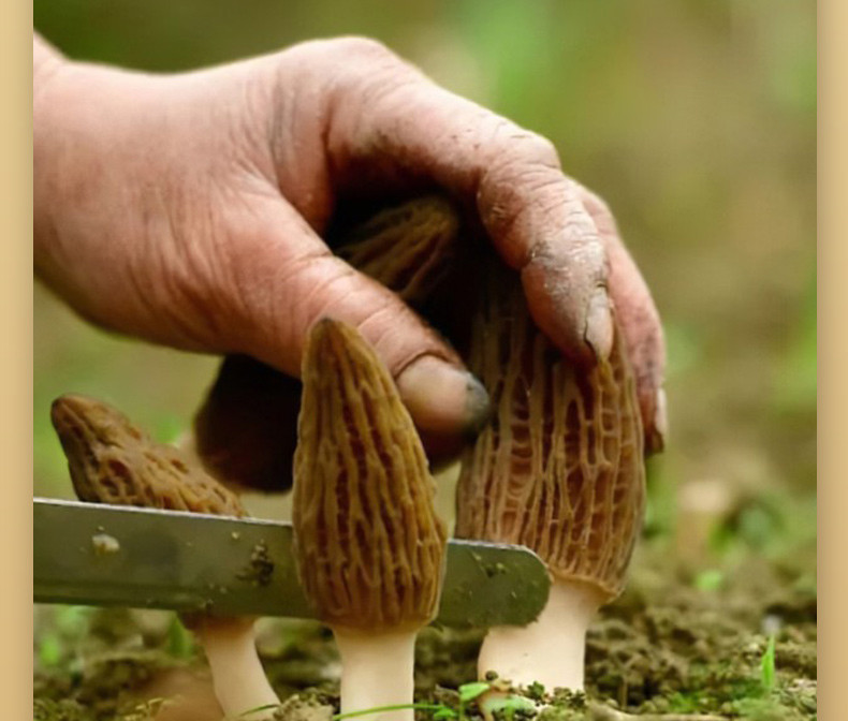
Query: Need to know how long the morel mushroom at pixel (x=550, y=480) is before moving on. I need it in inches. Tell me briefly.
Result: In real life, the morel mushroom at pixel (x=550, y=480) is about 3.8 inches long.
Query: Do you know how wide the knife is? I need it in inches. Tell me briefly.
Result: Edge to edge, the knife spans 0.8 inches.
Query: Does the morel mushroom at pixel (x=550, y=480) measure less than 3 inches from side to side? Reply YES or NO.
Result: YES
